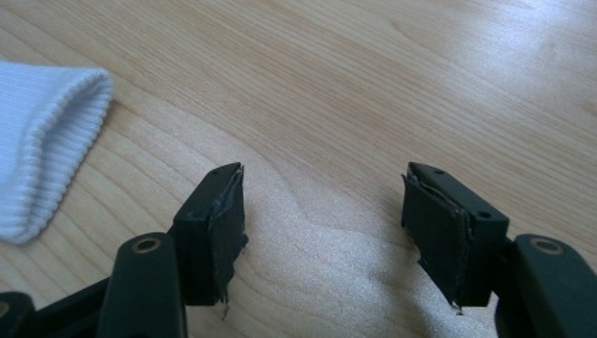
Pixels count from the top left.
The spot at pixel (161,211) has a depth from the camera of 111 millimetres.
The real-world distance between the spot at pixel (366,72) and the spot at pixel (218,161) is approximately 78 millimetres.
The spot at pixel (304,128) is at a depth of 127 millimetres.
